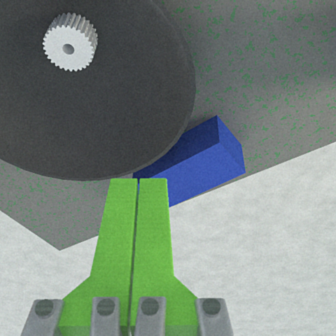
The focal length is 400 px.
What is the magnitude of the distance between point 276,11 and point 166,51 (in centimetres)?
7.6

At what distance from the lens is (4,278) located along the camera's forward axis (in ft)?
6.45

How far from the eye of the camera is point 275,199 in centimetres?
149.9

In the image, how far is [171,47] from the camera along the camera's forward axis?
9.93 inches

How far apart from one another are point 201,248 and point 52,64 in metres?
1.53

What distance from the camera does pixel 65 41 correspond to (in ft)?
0.83

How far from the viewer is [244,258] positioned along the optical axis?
1.79 m

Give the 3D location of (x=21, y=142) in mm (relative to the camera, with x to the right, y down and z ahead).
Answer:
(-113, -20, 311)

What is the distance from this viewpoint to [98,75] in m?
0.29

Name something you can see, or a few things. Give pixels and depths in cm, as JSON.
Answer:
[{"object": "gear", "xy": [74, 35], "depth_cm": 25.0}, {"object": "block", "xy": [197, 162], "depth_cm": 30.9}, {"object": "bowl", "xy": [49, 102], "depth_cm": 30.8}]

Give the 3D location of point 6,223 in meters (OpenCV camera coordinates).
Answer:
(-0.666, 0.226, 1.645)

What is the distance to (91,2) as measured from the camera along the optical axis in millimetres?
252

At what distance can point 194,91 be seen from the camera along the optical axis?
25.6 cm

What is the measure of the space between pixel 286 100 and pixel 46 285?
1948mm
